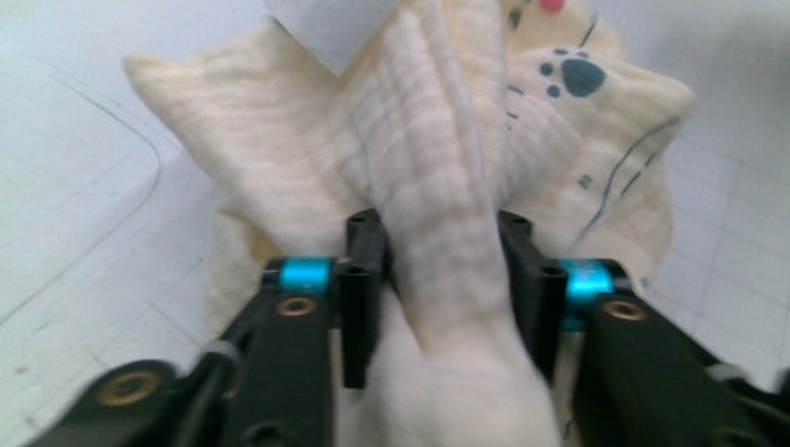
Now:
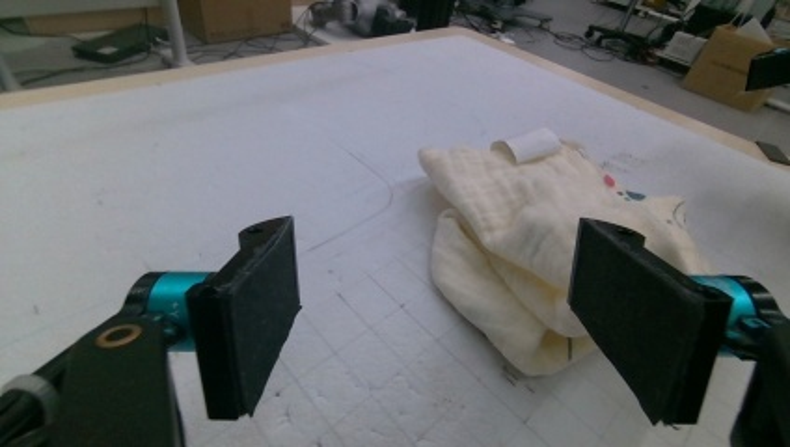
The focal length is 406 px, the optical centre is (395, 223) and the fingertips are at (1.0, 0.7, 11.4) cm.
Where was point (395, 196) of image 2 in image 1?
[166, 171]
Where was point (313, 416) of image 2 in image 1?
out of view
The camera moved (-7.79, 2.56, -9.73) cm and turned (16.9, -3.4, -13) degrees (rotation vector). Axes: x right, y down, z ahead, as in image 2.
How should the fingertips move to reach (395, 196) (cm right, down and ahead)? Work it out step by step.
Match in image 1: (166, 171)
Lens distortion: small
Without the rotation = (166, 171) rotated by (-16.9, 3.4, 13) degrees = (203, 245)
Disparity in x = 203 - 395 = -192 px
Pixels from centre = 203 - 395 = -192 px
Depth = (focal length * move right - pixels from centre * move ahead) / disparity = (406 * (-7.79) - (-192) * (-9.73)) / (-192) = (-3162.74 - 1868.16) / (-192) = -5030.9 / (-192) = 26.2 cm
Right of the camera = (x - centre x) * depth / focal length = (395 - 395) * 26.2 / 406 = 0.0 cm
Down from the camera = (y - centre y) * depth / focal length = (196 - 223) * 26.2 / 406 = -1.7 cm
Offset = (right, down, depth) - fingertips = (0.0, -1.7, 26.2) - (1.0, 0.7, 11.4) = (-1.0, -2.4, 14.8) cm
Between the fingers? no
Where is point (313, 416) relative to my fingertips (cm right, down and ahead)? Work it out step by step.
Match in image 1: out of view, so can't triangulate
Estimated depth ≈ 15.1 cm
Right of the camera = (x - centre x) * depth / focal length = (313 - 395) * 15.1 / 406 = -3.0 cm
Down from the camera = (y - centre y) * depth / focal length = (416 - 223) * 15.1 / 406 = 7.2 cm
Offset = (right, down, depth) - fingertips = (-3.0, 7.2, 15.1) - (1.0, 0.7, 11.4) = (-4.0, 6.5, 3.7) cm
Between the fingers? no
